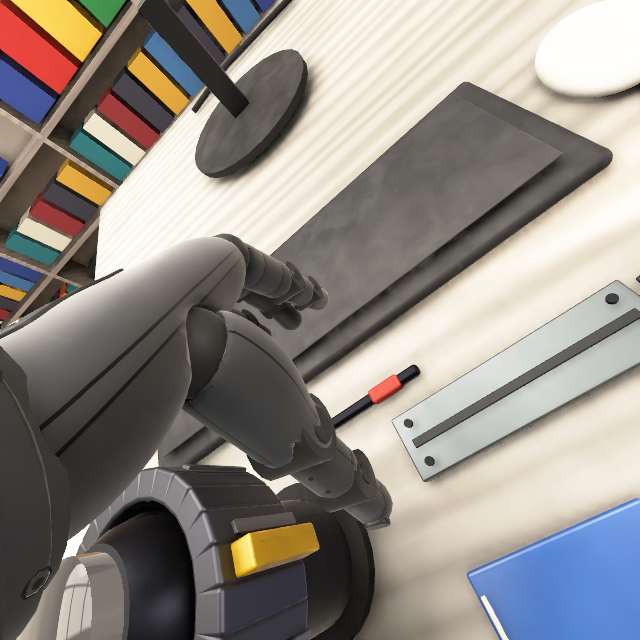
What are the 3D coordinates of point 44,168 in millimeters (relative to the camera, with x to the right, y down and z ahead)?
(-1632, -898, 1977)

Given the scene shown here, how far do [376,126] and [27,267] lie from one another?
2.581m

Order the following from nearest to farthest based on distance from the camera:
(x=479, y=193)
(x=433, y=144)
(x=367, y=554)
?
(x=367, y=554) → (x=479, y=193) → (x=433, y=144)

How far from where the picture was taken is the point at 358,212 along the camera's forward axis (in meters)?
0.423

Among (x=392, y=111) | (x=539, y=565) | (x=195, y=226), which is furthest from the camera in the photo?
(x=195, y=226)

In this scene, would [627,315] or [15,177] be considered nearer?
[627,315]

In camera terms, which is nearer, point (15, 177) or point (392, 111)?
point (392, 111)

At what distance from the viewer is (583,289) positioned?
0.925 feet

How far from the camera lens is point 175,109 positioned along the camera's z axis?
5.992ft

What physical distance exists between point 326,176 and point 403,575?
0.514 meters

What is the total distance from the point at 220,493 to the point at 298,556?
5.9 centimetres

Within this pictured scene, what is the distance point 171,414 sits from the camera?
70 millimetres

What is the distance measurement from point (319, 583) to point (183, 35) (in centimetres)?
81.3

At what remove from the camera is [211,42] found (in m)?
1.677

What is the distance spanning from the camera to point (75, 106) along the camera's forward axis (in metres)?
1.824

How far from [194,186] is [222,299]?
81.9 cm

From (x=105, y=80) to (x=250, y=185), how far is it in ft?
6.006

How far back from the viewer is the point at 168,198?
34.26 inches

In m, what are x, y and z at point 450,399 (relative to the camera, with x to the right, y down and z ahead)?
(0.117, 0.071, 0.299)

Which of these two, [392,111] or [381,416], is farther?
[392,111]

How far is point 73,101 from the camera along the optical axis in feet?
5.927

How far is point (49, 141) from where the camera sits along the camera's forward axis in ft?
5.618

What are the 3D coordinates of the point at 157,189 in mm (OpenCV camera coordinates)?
(-458, -368, 940)
